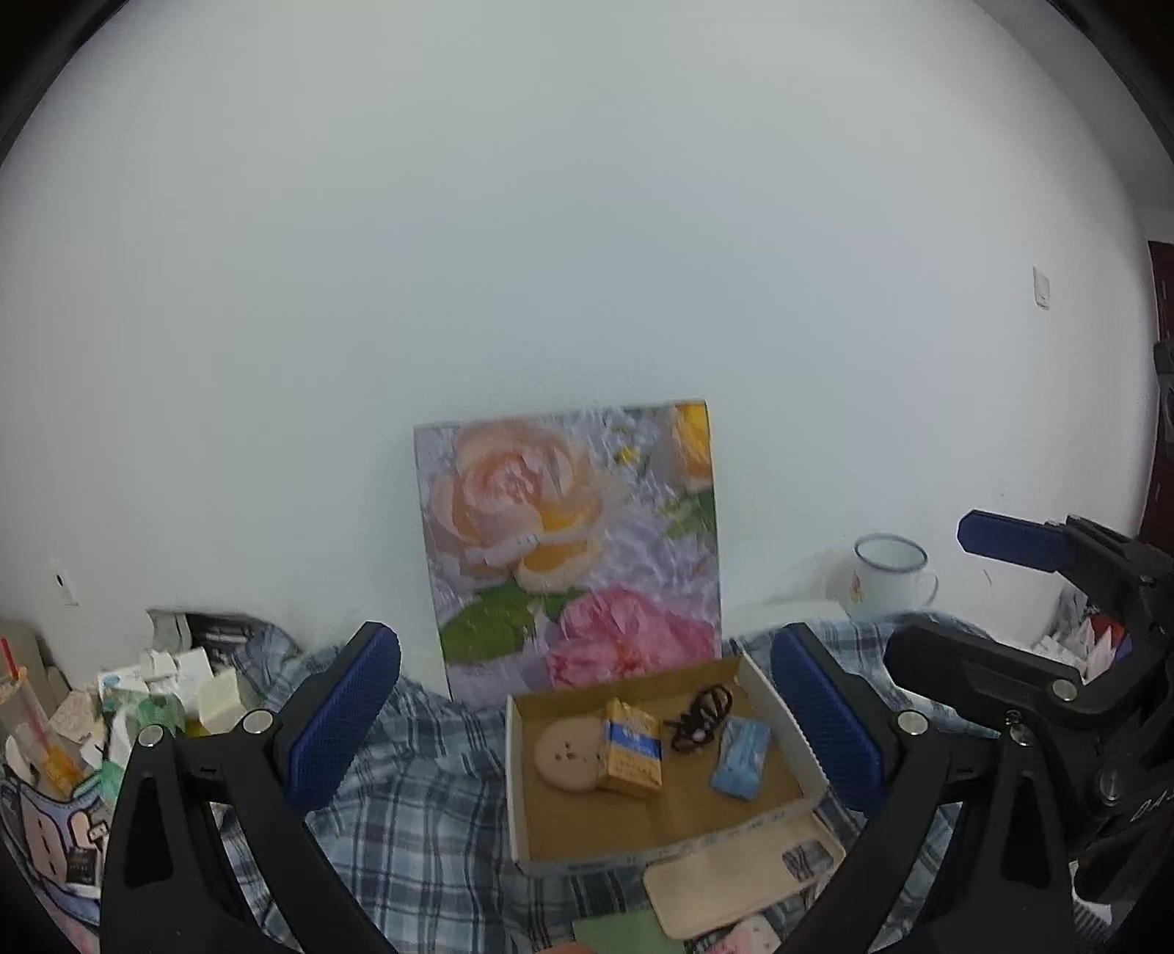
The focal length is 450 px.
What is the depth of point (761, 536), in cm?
56.1
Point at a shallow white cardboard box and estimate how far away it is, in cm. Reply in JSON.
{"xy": [772, 710], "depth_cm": 35.7}
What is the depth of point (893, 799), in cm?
4.6
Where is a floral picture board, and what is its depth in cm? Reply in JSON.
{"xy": [572, 531], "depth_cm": 44.0}
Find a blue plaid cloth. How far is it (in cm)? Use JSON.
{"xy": [413, 826], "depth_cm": 28.1}
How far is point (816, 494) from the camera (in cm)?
55.6
